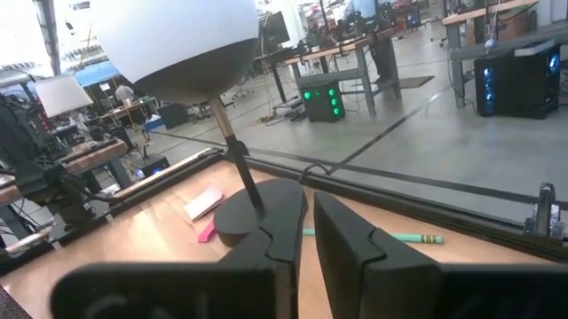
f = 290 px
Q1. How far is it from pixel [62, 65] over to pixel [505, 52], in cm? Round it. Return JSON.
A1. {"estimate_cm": 579}

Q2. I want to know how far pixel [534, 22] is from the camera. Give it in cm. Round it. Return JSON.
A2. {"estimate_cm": 271}

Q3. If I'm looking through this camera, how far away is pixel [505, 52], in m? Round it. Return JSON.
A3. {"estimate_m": 2.34}

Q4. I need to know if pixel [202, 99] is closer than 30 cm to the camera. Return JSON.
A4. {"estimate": false}

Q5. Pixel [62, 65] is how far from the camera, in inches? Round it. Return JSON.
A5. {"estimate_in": 177}

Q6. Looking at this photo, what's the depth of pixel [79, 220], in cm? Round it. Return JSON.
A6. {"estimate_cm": 64}

